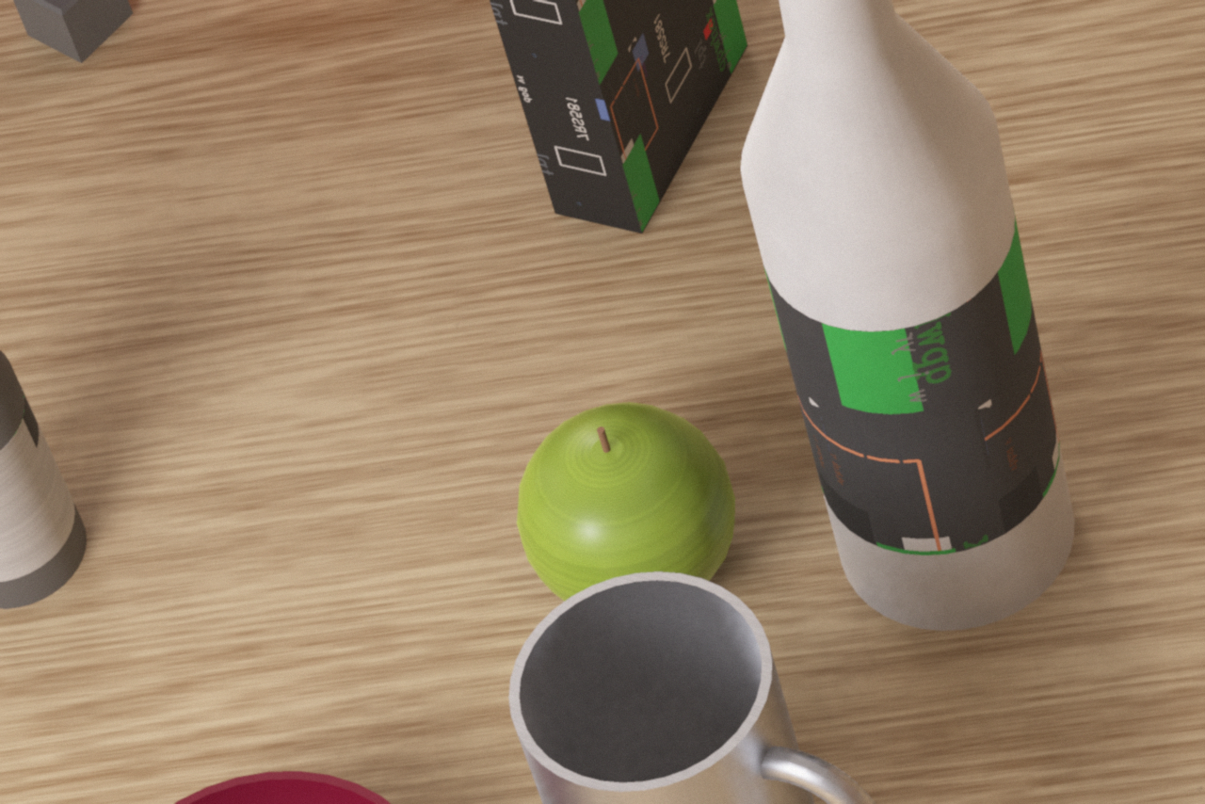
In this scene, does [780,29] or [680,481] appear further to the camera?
[780,29]

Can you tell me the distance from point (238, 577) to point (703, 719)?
200 millimetres

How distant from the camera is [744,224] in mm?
1649

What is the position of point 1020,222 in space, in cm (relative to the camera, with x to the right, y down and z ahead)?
(14.0, -6.0, 162.5)

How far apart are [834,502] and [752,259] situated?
15.8cm

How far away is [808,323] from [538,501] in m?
0.137

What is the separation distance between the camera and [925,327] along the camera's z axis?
1411 millimetres

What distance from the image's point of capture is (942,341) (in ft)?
4.652

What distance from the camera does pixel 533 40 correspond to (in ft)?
5.224

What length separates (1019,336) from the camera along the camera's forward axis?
1.445 meters

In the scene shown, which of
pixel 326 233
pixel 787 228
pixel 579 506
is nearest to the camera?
pixel 787 228

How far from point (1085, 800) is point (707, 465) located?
160 mm

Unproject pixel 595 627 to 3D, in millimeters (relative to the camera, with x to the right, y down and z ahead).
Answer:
(-2, 67, 1426)

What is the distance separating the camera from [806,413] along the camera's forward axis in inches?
58.13

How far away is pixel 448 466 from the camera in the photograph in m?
1.607

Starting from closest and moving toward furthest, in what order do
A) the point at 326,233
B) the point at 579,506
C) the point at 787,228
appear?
the point at 787,228 < the point at 579,506 < the point at 326,233

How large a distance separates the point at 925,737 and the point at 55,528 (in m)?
0.301

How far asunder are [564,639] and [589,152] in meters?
0.259

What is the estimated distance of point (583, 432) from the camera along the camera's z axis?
1.523m

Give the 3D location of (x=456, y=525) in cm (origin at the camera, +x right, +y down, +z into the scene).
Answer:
(-4.8, 4.1, 159.1)

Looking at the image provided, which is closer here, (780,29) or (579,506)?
(579,506)

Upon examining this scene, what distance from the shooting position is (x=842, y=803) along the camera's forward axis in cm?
138.2
